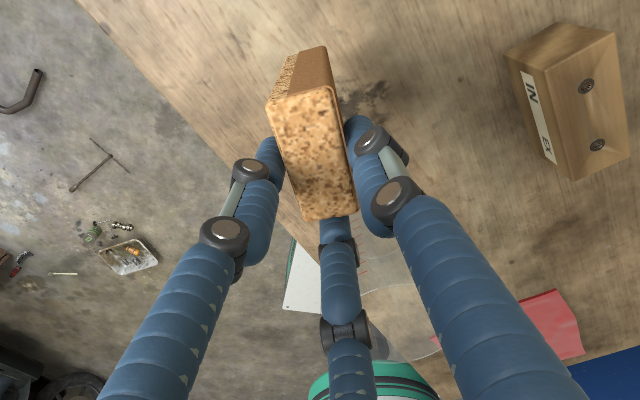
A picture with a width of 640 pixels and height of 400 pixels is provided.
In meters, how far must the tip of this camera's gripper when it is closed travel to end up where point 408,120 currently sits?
0.213

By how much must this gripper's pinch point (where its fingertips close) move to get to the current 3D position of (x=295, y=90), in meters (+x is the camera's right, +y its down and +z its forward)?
(-0.011, -0.031, -0.031)

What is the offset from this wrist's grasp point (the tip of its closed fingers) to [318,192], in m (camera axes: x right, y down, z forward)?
(-0.002, 0.010, -0.012)

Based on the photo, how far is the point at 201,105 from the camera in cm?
33.4

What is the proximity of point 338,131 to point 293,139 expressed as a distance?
0.063 feet

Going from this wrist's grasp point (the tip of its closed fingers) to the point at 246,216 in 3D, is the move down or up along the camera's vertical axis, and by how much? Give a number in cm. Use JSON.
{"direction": "down", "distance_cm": 1.9}

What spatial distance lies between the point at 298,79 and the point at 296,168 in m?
0.041

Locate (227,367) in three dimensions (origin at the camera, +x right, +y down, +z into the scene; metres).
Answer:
(-0.615, 1.114, 2.206)

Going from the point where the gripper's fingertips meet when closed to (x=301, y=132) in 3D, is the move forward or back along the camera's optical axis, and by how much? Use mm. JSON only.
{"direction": "back", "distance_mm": 28}

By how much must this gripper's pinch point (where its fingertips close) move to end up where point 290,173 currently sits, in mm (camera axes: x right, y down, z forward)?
(-14, 2, -17)

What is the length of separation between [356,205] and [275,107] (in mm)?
60

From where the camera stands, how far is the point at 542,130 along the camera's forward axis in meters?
0.312

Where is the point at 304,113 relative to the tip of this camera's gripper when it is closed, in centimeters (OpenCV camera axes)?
(-0.7, -2.1, -3.2)

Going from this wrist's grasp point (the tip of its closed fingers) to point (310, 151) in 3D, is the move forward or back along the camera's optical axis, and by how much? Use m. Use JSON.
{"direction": "back", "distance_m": 0.023}

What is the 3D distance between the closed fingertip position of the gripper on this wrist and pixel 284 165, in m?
0.022

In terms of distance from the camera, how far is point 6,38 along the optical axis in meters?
1.087

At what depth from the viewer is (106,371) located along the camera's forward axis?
2.211 meters

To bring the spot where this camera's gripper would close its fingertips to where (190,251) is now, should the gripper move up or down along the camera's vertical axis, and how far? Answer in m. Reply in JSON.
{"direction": "down", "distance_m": 0.028}

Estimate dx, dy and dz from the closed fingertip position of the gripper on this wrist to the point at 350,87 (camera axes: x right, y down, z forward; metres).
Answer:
(0.029, -0.097, 0.160)

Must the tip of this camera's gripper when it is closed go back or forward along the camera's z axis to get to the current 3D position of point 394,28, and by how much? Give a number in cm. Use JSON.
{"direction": "forward", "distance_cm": 13.1}
